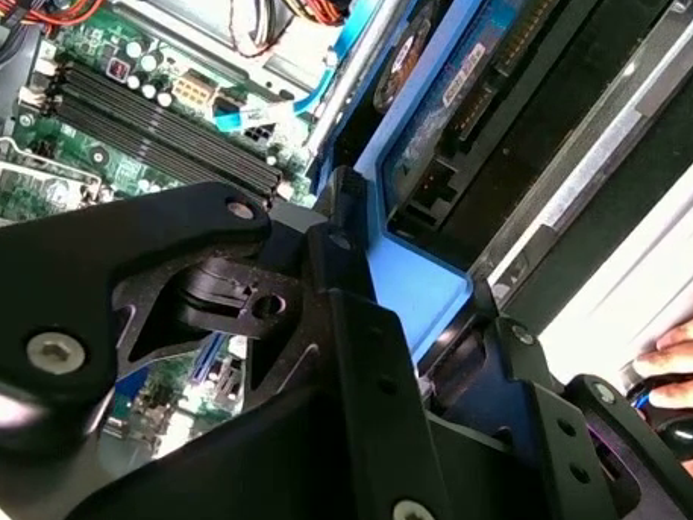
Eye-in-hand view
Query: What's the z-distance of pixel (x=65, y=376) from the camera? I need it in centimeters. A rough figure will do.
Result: Pixel (x=65, y=376) sits about 6 centimeters away.
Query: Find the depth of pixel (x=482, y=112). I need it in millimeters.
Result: 141 millimeters.
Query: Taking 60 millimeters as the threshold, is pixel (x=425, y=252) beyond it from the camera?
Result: Yes
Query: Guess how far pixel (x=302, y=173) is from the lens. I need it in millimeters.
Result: Estimated at 355 millimeters.
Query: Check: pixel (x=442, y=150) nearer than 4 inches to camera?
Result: No
